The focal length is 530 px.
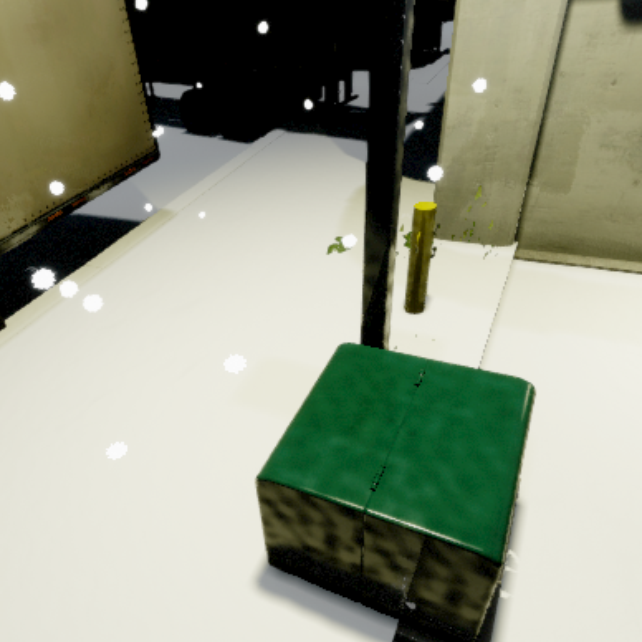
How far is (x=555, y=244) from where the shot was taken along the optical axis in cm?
712

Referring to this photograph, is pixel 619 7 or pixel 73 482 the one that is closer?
pixel 73 482

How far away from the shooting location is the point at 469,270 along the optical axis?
21.9 feet

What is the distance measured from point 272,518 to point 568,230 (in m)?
5.47

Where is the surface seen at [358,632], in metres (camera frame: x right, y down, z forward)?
(0.22, 1.91, 3.12)

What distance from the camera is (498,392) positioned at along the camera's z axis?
3.46 meters

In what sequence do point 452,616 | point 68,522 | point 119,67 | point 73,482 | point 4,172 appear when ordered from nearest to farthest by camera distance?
point 452,616, point 68,522, point 73,482, point 4,172, point 119,67

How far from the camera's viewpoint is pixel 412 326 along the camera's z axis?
5753 mm

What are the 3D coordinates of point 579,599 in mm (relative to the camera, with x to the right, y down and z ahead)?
(1617, 1795, 3494)

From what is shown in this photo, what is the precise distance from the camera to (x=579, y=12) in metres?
5.89

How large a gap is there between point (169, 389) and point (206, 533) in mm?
1706

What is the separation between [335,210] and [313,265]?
1.68 metres

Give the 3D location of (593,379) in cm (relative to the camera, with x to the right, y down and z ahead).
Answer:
(243, 58, 526)

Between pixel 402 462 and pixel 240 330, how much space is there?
3.18 metres

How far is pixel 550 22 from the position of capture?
19.1 feet

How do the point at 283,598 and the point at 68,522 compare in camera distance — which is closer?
the point at 283,598

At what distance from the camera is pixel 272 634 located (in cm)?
308

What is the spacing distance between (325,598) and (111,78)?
6601mm

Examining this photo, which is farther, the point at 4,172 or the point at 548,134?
the point at 548,134

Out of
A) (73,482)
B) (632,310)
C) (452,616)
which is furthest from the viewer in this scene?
(632,310)

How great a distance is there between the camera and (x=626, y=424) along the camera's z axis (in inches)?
188

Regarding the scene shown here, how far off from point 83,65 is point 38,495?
16.8 feet

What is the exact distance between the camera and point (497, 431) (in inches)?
126
